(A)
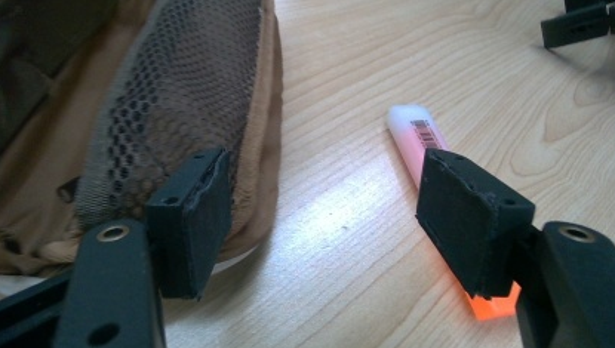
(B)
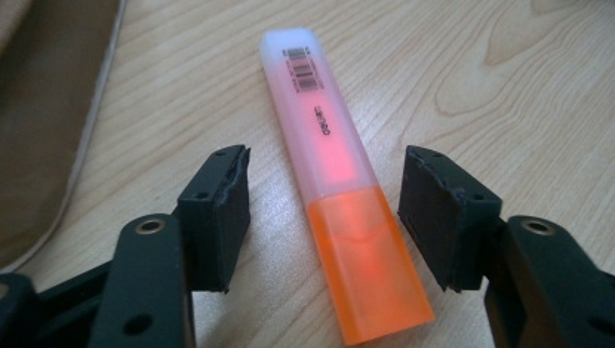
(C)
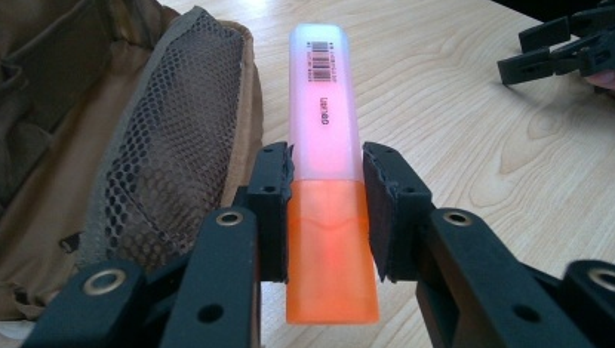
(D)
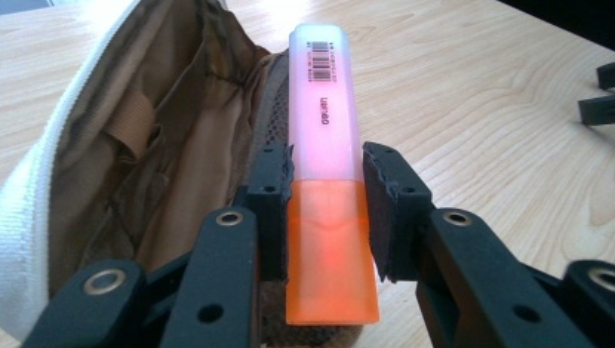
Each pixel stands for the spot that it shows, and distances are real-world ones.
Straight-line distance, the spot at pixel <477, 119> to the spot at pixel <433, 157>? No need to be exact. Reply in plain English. Close to 0.07 metres.
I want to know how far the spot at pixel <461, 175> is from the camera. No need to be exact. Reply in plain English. Somewhere near 0.24 metres.
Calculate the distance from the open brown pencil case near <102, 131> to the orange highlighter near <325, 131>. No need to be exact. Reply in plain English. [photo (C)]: Around 0.17 metres, point to point.
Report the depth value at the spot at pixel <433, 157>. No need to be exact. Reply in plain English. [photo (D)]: Depth: 0.25 metres.
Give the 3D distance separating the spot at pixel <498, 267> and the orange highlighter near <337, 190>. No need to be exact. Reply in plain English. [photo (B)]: About 0.05 metres, straight-line.
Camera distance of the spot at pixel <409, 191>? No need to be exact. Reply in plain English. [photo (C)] Its depth is about 0.08 metres.
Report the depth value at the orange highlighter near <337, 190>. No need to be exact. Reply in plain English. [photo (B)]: Its depth is about 0.10 metres.
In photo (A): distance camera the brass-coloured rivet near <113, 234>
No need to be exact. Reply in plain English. 0.07 metres.
